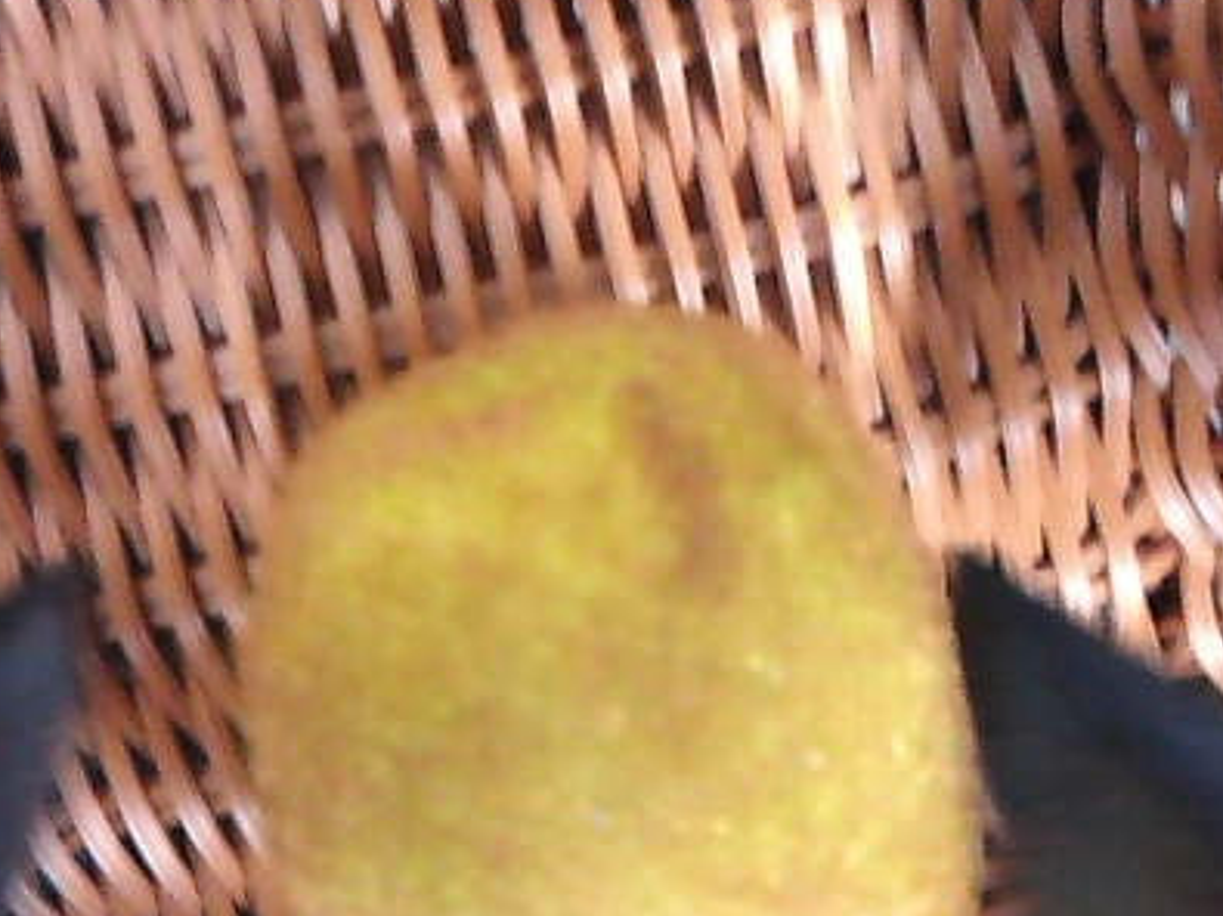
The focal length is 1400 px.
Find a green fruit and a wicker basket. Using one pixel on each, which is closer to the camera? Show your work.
Green fruit: at (602, 697), depth: about 9.5 cm
Wicker basket: at (23, 103), depth: about 13.3 cm
Compare the depths: 9.5 < 13.3
Answer: green fruit
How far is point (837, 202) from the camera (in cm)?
13.6
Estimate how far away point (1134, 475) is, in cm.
14.1
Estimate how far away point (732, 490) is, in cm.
9.9
